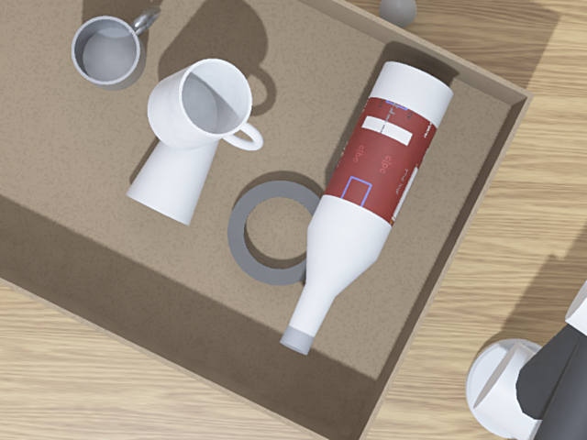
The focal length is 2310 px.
the cup at pixel (173, 180) distance from viewpoint ... 2.37 m
depth reading for the surface at (131, 20) ... 2.44 m
the ball at pixel (398, 12) z distance from camera ... 2.40 m
spatial distance the cup at pixel (173, 180) to the mug at pixel (203, 107) ... 0.08 m
the mug at pixel (203, 107) depth estimate ... 2.37 m
point-to-point distance the ball at pixel (398, 12)–the surface at (149, 45) ... 0.27 m
camera range to the surface at (484, 132) ... 2.44 m
the surface at (26, 193) depth from viewpoint ... 2.44 m
